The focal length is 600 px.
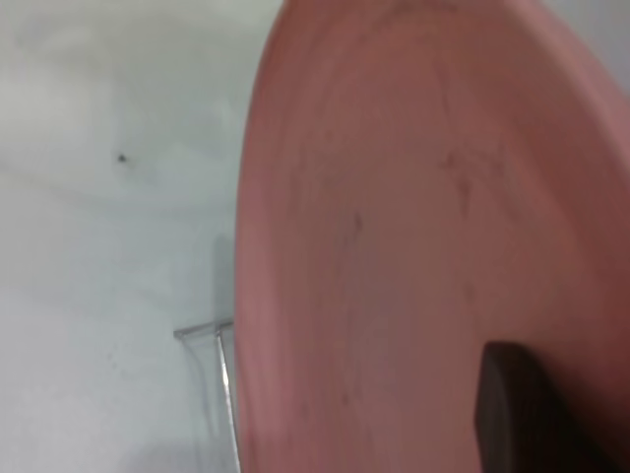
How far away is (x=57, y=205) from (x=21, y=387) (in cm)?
9.9

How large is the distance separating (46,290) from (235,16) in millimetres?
219

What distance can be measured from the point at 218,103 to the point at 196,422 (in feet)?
0.641

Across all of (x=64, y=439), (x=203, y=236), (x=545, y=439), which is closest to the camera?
(x=545, y=439)

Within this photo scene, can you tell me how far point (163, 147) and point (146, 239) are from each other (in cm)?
6.0

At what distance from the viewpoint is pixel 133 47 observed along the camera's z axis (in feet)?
1.245

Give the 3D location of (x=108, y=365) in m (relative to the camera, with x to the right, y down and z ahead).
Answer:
(-0.105, 0.065, 0.316)

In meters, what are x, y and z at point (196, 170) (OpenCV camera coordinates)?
(-0.069, -0.043, 0.366)

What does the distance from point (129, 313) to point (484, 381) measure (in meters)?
0.244

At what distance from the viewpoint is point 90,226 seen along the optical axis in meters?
0.336

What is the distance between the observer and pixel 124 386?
31.5cm

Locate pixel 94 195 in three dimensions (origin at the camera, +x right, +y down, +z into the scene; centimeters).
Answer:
(-12.2, -2.6, 34.2)

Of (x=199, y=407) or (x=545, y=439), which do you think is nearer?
(x=545, y=439)

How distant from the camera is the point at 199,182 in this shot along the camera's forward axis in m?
0.364

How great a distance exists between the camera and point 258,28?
412mm

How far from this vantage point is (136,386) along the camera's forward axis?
317 mm

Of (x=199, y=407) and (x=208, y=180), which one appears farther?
(x=208, y=180)

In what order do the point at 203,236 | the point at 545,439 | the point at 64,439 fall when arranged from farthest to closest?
the point at 203,236 → the point at 64,439 → the point at 545,439

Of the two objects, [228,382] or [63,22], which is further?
[63,22]

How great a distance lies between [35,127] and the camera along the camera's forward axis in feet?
1.130

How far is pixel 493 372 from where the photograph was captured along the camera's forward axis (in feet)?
0.380

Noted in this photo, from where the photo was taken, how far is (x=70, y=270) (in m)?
0.326

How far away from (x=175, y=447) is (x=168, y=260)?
0.101 m
